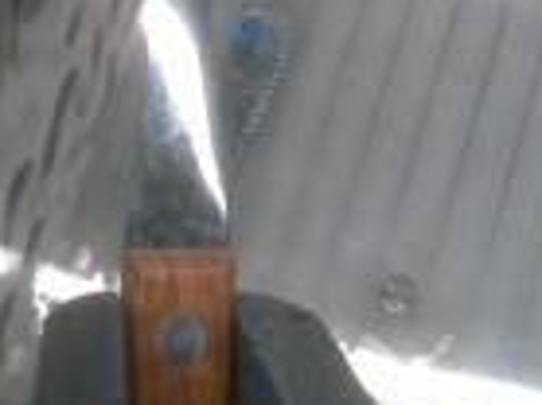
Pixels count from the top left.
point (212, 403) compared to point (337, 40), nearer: Point (212, 403)
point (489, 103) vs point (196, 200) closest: Point (196, 200)
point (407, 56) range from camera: 21.0cm
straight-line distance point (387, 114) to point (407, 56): 1.6cm
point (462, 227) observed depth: 19.5cm
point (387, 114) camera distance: 20.5cm
